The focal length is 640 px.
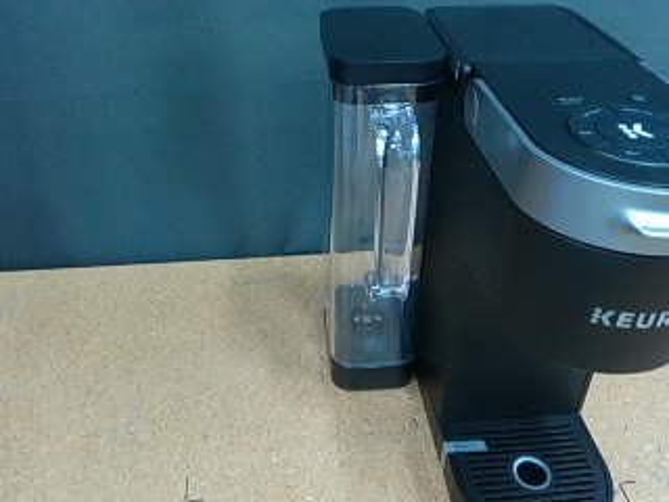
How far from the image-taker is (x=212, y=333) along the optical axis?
63.8cm

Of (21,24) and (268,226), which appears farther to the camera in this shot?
(268,226)

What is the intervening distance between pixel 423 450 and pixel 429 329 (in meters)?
0.101

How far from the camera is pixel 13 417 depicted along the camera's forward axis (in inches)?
21.74

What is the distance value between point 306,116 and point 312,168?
0.199 feet

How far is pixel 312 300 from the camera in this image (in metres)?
0.684

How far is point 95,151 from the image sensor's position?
0.665 metres

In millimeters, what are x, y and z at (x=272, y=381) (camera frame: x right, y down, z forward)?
(-66, 121, 589)

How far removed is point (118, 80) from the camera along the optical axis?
629 mm

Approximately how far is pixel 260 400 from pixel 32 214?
1.102 ft

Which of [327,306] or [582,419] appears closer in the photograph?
[582,419]

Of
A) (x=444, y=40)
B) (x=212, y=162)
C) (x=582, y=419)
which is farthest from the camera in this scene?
(x=212, y=162)

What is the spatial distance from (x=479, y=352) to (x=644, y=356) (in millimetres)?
150

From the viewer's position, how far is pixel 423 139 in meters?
0.443

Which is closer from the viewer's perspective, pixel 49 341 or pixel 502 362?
pixel 502 362

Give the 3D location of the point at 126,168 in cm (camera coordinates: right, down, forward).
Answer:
(-23.0, -8.6, 67.8)

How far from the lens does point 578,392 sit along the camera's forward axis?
1.690ft

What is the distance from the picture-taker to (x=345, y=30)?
1.477 ft

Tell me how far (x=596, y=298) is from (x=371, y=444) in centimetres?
28.0

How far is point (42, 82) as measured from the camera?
62.1 cm

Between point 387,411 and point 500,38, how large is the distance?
1.047 ft

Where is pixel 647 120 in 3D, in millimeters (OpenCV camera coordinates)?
(156, -67, 334)

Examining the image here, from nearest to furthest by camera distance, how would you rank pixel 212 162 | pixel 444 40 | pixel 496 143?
1. pixel 496 143
2. pixel 444 40
3. pixel 212 162
